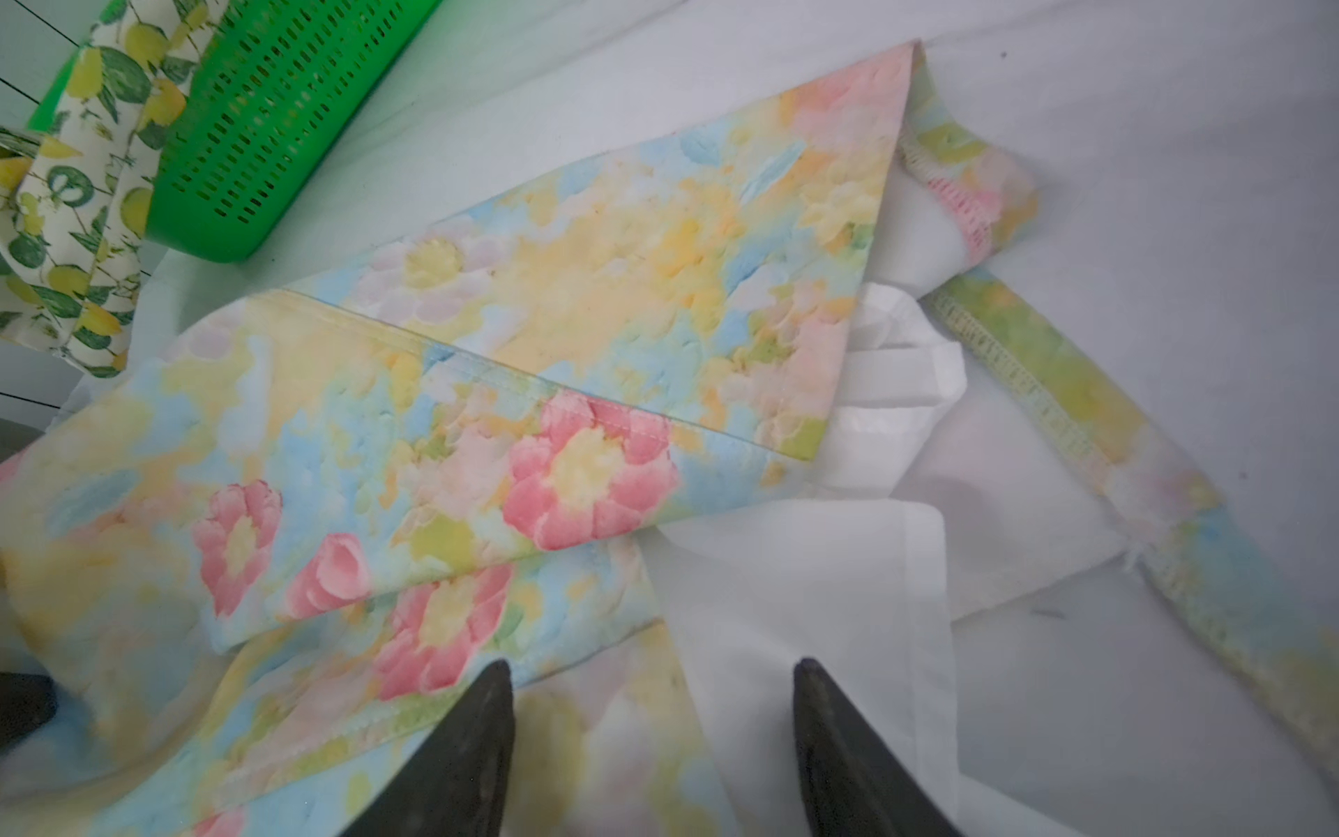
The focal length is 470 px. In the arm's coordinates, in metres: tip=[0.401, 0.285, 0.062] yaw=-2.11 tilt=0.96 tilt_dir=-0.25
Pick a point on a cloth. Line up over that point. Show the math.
Cloth: at (323, 510)
Where the gripper would land: (703, 673)
Gap right in the picture ~ -0.114 m
Gap up in the picture ~ 0.046 m
Picture right, in the arm's axes = (cos(yaw), sin(yaw)) = (cos(-2.11), sin(-2.11)) = (-0.513, -0.858)
Picture up, in the arm's axes = (-sin(yaw), cos(yaw)) = (0.858, -0.513)
Move = gap right * picture right + gap up * picture up = -0.114 * (-0.513, -0.858) + 0.046 * (0.858, -0.513) = (0.098, 0.074) m
New position = tip + move = (0.401, 0.285) + (0.098, 0.074) = (0.499, 0.359) m
Distance to move = sqrt(0.098**2 + 0.074**2) = 0.123 m
Lined up to begin with (within 0.02 m)? 0.123 >= 0.02, so no
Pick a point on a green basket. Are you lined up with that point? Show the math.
Green basket: at (295, 62)
Where the gripper would land: (703, 673)
Gap right in the picture ~ -0.242 m
Gap up in the picture ~ 0.336 m
Picture right, in the arm's axes = (cos(yaw), sin(yaw)) = (cos(-2.11), sin(-2.11)) = (-0.513, -0.858)
Picture up, in the arm's axes = (-sin(yaw), cos(yaw)) = (0.858, -0.513)
Move = gap right * picture right + gap up * picture up = -0.242 * (-0.513, -0.858) + 0.336 * (0.858, -0.513) = (0.412, 0.035) m
New position = tip + move = (0.401, 0.285) + (0.412, 0.035) = (0.813, 0.320) m
Distance to move = sqrt(0.412**2 + 0.035**2) = 0.413 m
Lined up (within 0.02 m)? 0.413 >= 0.02, so no
